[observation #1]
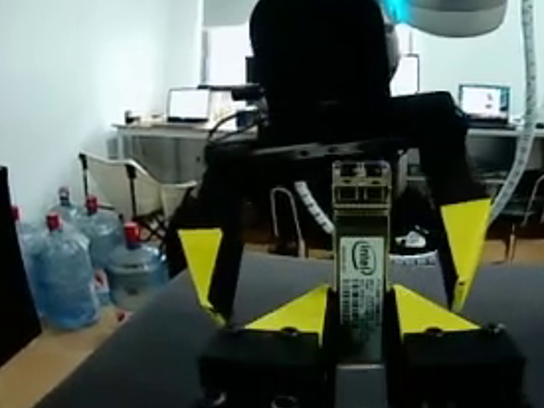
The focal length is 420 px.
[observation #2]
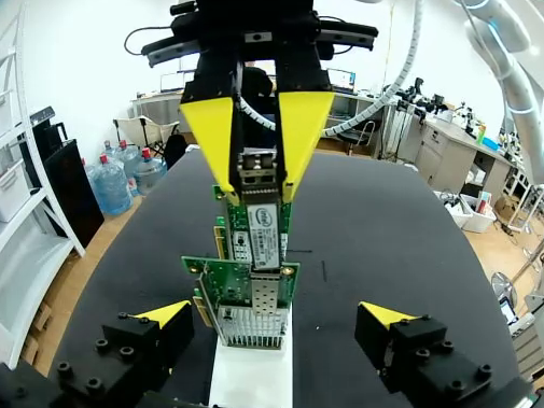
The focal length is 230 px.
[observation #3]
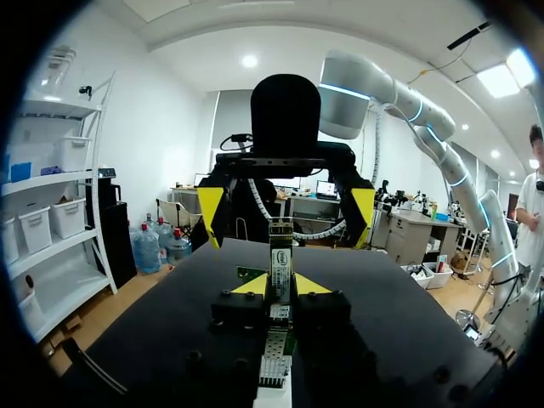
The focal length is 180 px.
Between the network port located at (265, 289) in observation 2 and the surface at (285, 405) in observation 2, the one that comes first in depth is the network port located at (265, 289) in observation 2.
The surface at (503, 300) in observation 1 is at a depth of 44.6 cm.
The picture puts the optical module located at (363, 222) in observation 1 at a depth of 10.4 cm.
